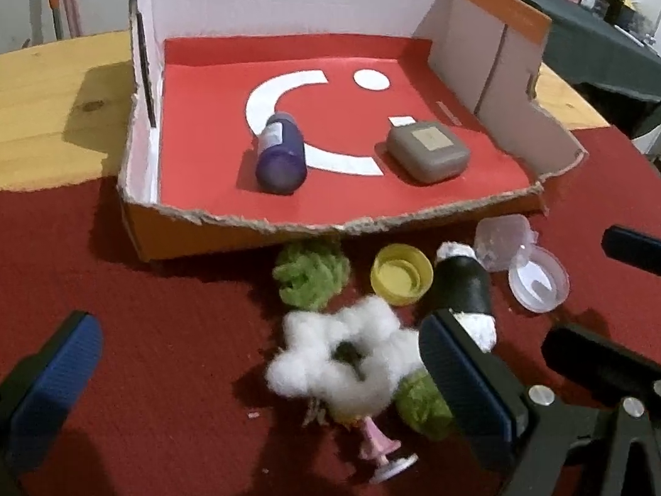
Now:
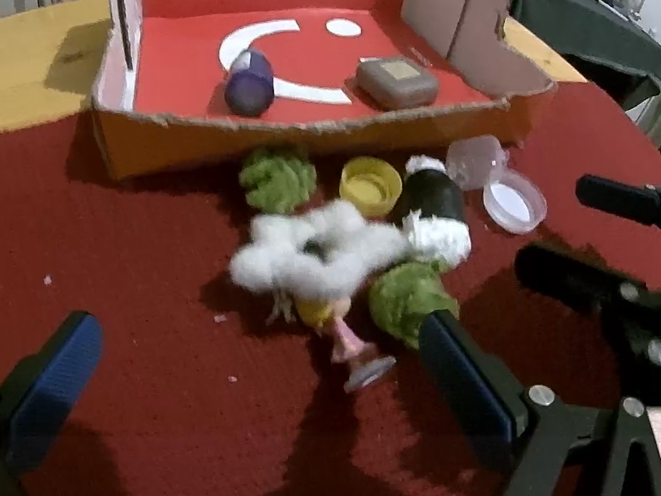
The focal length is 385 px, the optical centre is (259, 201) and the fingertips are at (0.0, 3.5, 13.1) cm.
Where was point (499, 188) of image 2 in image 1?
[525, 269]
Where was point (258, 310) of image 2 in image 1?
[292, 413]
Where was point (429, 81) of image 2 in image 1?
[461, 150]
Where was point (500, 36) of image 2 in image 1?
[531, 96]
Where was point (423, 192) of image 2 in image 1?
[453, 283]
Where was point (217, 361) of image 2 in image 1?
[251, 455]
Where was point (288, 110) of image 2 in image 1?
[320, 186]
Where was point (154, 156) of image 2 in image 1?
[185, 245]
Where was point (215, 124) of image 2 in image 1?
[251, 225]
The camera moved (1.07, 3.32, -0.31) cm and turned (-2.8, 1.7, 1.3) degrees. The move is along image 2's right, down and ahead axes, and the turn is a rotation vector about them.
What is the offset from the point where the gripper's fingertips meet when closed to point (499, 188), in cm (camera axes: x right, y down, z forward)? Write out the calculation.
Match in image 1: (525, 269)
Lens distortion: too large to triangulate
Depth ≈ 19.6 cm
Right of the camera ≈ 14.3 cm
Down from the camera ≈ -0.8 cm
From the fingertips = (right, down, depth) − fingertips = (14.3, -0.8, 19.6) − (0.0, 3.5, 13.1) = (14.3, -4.3, 6.5) cm
Would the fingertips close on that exact spot? no
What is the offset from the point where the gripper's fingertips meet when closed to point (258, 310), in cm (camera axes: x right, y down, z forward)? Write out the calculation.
Match in image 1: (292, 413)
Lens distortion: too large to triangulate
Depth ≈ 14.7 cm
Right of the camera = (x − centre x) × depth ÷ focal length = (258 − 259) × 14.7 ÷ 385 = 0.0 cm
Down from the camera = (y − centre y) × depth ÷ focal length = (310 − 201) × 14.7 ÷ 385 = 4.2 cm
From the fingertips = (right, down, depth) − fingertips = (0.0, 4.2, 14.7) − (0.0, 3.5, 13.1) = (0.0, 0.7, 1.6) cm
Would the fingertips close on that exact spot? maybe
